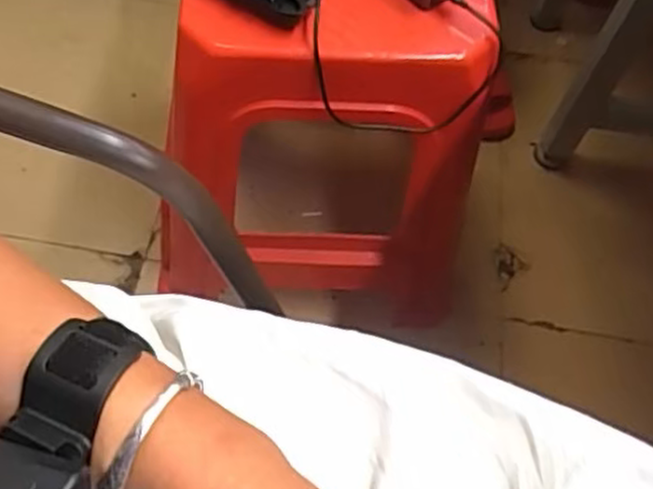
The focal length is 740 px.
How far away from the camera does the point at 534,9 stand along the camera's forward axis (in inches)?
53.82

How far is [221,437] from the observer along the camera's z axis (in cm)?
28.2

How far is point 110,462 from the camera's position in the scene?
27.7cm

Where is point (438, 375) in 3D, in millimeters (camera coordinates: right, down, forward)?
(54, 64, 382)

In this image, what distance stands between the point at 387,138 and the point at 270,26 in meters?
0.509

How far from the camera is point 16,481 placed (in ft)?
0.842

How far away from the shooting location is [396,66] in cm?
65.0

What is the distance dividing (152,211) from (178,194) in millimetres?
645

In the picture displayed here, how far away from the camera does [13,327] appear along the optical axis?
29.1cm

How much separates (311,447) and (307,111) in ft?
1.280

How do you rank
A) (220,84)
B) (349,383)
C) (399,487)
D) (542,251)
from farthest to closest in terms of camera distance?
(542,251), (220,84), (349,383), (399,487)

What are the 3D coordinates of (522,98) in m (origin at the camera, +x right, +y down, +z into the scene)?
(0.332, -0.255, 1.273)

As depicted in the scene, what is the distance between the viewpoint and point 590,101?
3.419 feet

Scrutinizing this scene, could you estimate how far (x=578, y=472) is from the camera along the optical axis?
322 mm

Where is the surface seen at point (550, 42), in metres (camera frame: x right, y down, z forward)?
(0.406, -0.373, 1.351)

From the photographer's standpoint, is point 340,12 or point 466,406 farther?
point 340,12

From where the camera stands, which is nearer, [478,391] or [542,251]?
[478,391]

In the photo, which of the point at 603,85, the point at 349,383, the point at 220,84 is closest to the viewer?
the point at 349,383

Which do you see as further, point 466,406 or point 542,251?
point 542,251

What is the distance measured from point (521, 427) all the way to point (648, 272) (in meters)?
0.842

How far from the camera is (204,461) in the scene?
27.1 centimetres

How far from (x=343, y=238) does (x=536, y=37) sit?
2.347 feet

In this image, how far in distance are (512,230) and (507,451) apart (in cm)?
83.1
